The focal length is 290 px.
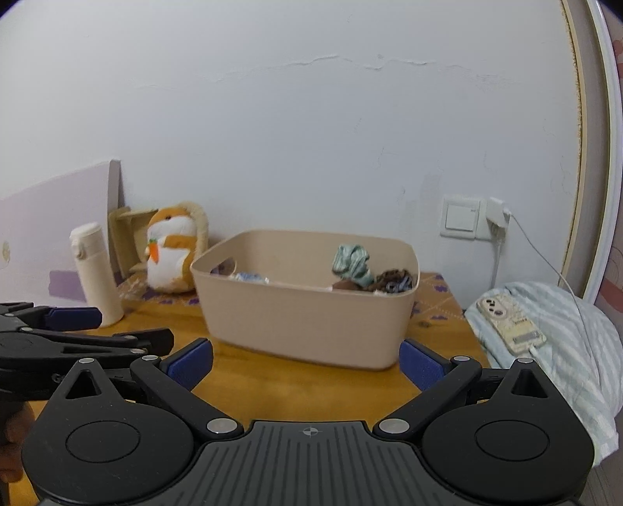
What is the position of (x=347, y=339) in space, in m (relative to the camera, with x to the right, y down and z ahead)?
(0.040, 0.096, 0.314)

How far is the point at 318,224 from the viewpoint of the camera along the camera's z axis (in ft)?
2.016

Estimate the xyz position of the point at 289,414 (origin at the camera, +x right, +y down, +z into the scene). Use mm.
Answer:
(-24, 171, 276)

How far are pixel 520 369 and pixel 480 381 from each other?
14 mm

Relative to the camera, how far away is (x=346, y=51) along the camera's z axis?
47.9 cm

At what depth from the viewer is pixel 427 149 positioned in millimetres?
530

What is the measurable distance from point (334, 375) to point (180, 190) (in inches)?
21.13

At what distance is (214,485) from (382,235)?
1.956 feet

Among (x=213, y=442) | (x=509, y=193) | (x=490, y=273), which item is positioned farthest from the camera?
(x=490, y=273)

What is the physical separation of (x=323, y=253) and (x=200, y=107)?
42.3cm

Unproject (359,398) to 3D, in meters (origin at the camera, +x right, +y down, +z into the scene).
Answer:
(0.055, 0.163, 0.295)

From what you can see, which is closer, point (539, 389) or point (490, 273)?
point (539, 389)

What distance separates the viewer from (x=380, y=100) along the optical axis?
0.508 m

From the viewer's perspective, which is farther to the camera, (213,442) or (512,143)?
(512,143)

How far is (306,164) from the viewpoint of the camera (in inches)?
22.56

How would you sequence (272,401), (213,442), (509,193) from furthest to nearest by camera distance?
(509,193)
(272,401)
(213,442)

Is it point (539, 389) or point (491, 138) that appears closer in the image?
point (539, 389)

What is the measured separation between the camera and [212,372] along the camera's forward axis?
33.5cm

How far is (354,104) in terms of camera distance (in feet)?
1.701

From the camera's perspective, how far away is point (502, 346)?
1.227ft

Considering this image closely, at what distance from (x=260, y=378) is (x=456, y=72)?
65.2cm

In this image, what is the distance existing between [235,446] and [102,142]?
85.6 centimetres

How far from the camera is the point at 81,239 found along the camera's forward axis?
35.5 centimetres
